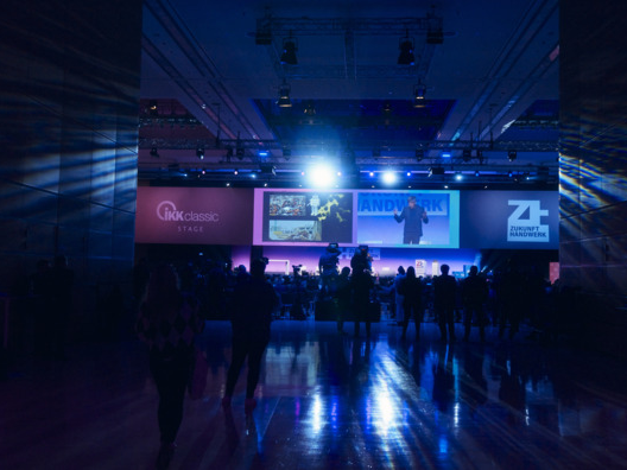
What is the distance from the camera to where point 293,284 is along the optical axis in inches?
607

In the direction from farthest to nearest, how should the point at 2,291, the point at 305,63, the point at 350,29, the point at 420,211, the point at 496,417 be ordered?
the point at 420,211, the point at 305,63, the point at 350,29, the point at 2,291, the point at 496,417

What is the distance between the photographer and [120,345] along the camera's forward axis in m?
9.43

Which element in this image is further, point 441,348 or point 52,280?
point 441,348

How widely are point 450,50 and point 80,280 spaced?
27.1 feet

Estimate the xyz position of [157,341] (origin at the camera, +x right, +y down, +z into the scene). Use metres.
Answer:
(-1.04, 0.71, 3.48)

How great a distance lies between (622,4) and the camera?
7.78 metres

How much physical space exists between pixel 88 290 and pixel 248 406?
557 centimetres

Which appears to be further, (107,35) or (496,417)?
(107,35)

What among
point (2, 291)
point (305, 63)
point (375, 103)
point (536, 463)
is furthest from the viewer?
point (375, 103)

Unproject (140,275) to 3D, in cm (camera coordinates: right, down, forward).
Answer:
(-344, 82, 1044)

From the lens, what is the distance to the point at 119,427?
446cm

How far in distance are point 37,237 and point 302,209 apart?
12.6 meters

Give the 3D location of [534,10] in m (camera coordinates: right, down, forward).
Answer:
(3.84, -3.90, 8.86)

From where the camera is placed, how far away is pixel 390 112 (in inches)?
533

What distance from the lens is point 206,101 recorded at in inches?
527

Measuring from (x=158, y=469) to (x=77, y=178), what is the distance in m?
6.77

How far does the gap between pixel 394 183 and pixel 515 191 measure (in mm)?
4756

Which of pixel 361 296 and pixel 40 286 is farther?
pixel 361 296

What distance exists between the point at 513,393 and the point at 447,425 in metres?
1.71

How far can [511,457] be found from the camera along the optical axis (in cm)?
371

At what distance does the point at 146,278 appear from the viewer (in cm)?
1041

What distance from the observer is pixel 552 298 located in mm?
10070
